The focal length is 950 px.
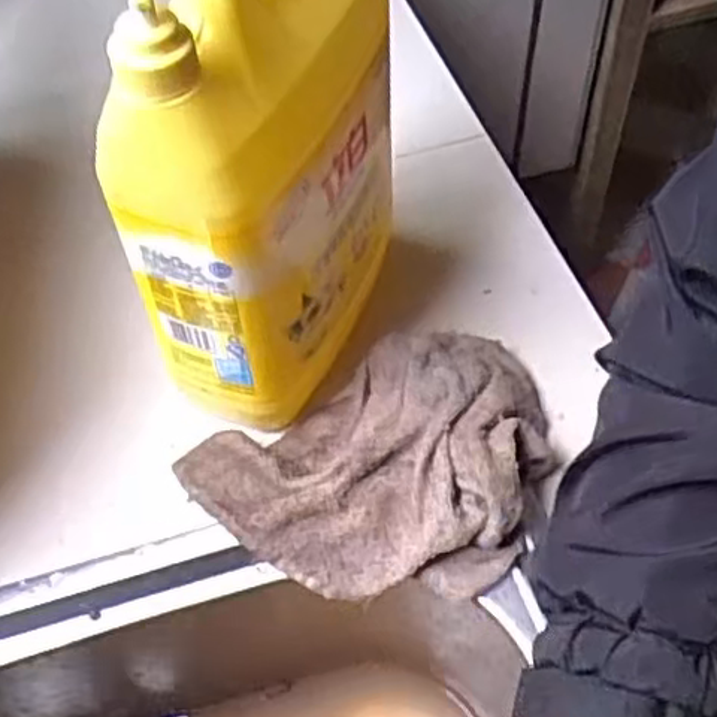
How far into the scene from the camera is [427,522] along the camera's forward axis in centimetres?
47.2

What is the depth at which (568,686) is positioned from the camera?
12.65 inches

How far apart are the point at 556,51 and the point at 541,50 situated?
0.023 metres

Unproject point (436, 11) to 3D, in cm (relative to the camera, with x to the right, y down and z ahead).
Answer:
(10.1, -44.9, 124.1)

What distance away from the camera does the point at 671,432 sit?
0.330m

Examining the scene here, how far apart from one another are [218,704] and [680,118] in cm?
169.0

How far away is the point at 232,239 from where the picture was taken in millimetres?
402

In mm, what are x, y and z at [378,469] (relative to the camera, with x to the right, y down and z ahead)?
(10, 58, 494)

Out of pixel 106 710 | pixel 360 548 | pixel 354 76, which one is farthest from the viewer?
pixel 106 710

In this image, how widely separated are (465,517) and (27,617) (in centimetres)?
22.7

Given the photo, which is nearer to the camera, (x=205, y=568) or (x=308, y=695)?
(x=205, y=568)

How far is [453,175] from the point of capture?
66.2 centimetres

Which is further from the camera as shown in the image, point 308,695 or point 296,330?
point 308,695

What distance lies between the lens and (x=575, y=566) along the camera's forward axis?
333 millimetres

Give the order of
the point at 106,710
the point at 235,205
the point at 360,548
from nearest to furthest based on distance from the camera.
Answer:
the point at 235,205, the point at 360,548, the point at 106,710

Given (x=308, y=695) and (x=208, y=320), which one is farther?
(x=308, y=695)

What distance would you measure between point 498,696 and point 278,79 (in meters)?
0.350

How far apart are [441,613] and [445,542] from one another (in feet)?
0.246

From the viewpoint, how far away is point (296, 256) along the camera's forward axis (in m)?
0.452

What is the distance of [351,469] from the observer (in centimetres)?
48.6

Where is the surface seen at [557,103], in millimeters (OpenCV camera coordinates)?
(276, -352, 1330)

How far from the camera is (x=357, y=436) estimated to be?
517mm
